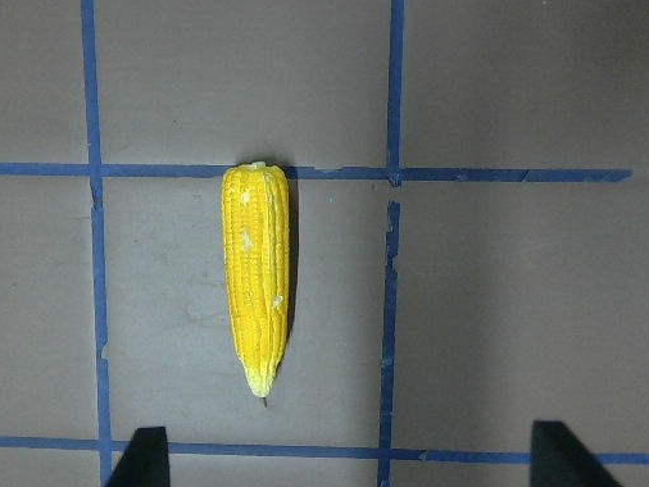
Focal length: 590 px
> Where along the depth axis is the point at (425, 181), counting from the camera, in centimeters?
47.2 cm
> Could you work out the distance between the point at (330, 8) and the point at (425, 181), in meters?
0.152 m
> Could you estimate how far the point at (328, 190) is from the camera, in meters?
0.474 m
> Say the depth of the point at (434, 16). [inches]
17.6 in
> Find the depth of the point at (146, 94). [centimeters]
45.8 cm
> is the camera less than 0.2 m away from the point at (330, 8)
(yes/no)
no
